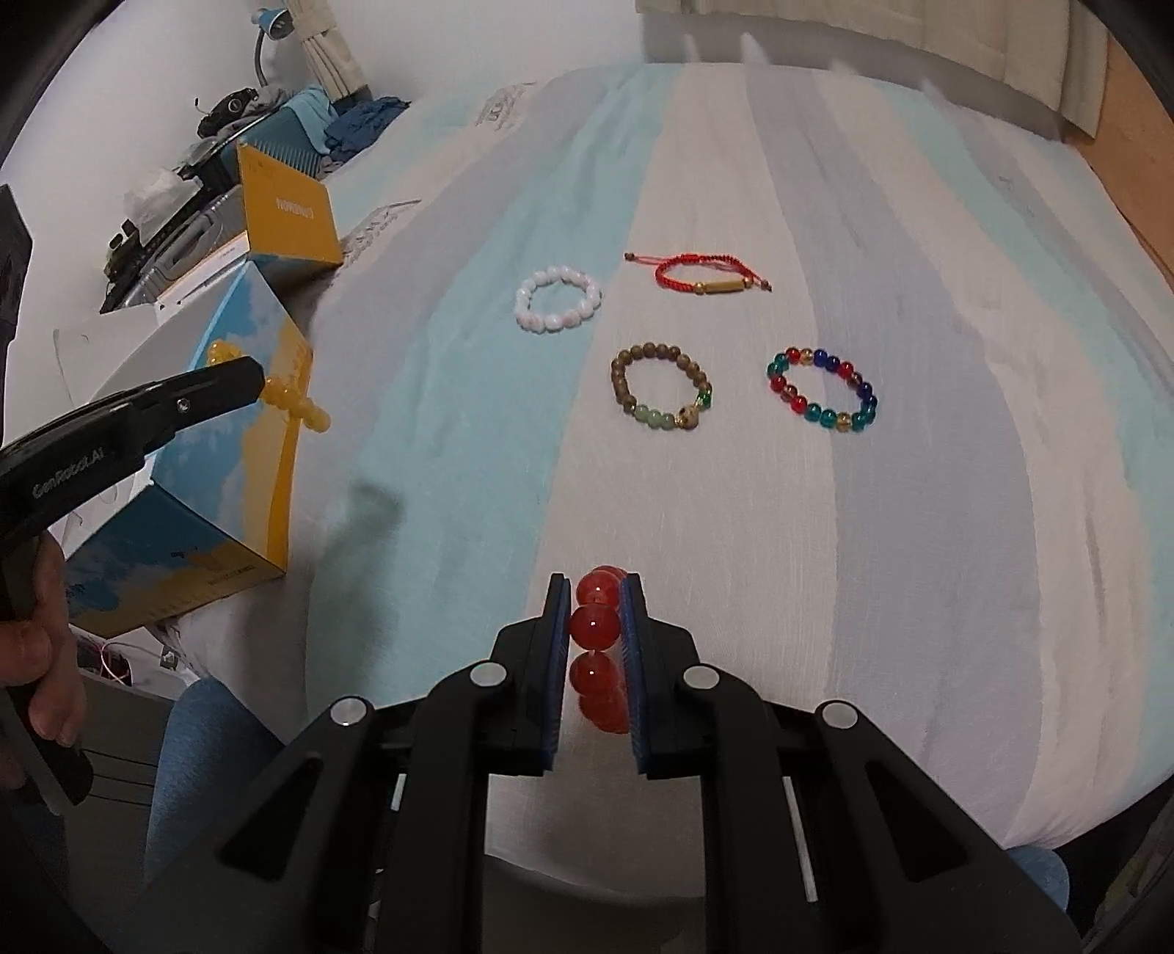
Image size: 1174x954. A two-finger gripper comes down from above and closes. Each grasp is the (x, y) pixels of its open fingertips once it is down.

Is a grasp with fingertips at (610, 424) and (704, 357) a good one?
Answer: Yes

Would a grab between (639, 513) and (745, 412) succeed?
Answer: No

